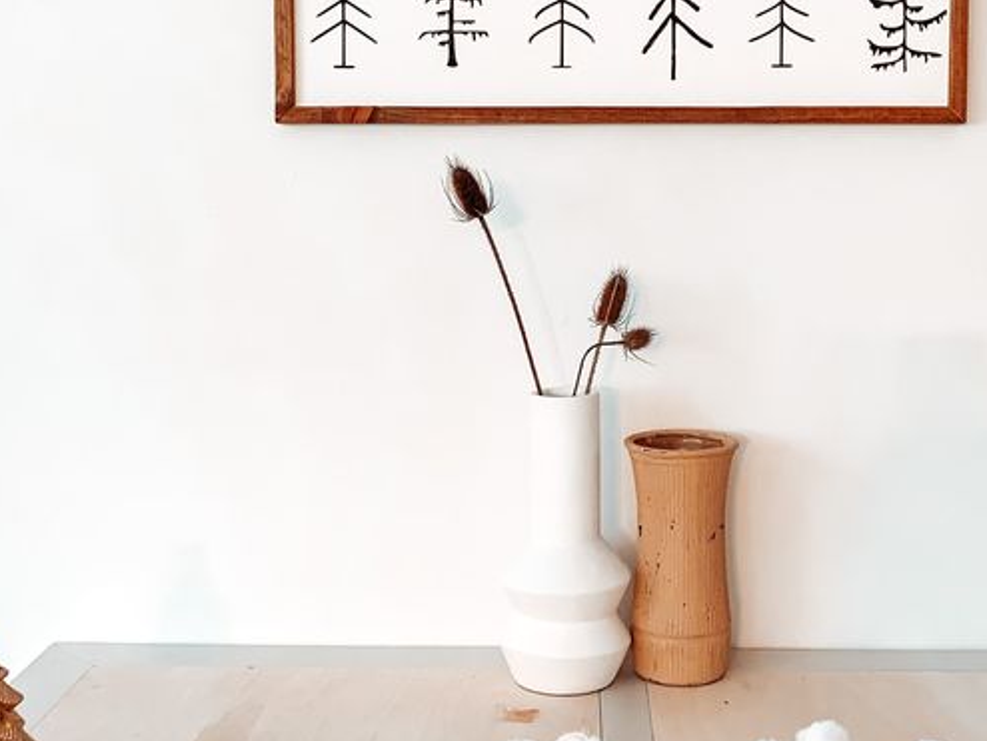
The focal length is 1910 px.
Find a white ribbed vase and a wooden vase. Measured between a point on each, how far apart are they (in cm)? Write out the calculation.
White ribbed vase: at (566, 562), depth ~ 188.3 cm
Wooden vase: at (682, 556), depth ~ 190.4 cm
Gap across the image ~ 11.6 cm
Depth gap = 190.4 - 188.3 = 2.1 cm
Straight-line distance = sqrt(gap across the image**2 + depth gap**2) = sqrt(11.6**2 + 2.1**2) = 11.8 cm
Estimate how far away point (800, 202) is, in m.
2.032
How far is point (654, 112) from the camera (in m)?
2.003
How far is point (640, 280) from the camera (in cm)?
203.4
